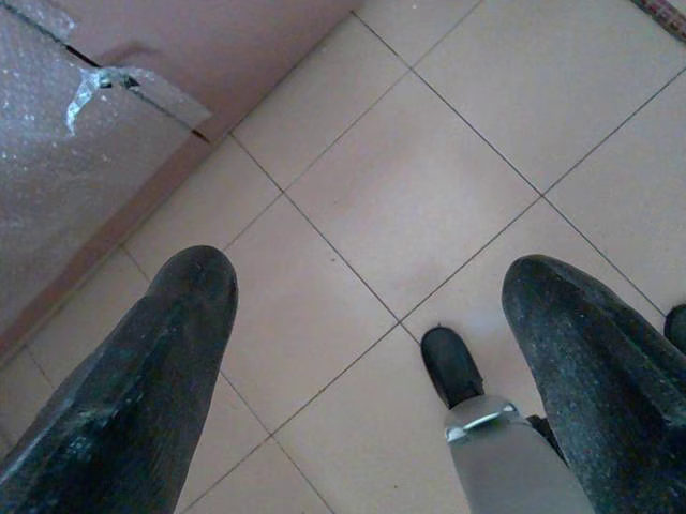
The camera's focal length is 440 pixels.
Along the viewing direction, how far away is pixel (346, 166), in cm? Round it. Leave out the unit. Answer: 73
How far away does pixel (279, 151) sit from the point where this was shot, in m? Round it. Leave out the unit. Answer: 0.75
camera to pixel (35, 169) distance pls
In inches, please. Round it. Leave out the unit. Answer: 19
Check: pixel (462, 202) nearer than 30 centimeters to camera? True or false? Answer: false
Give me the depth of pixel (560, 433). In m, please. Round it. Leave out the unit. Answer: 0.08
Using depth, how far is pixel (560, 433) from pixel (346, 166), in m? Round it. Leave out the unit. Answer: 0.67
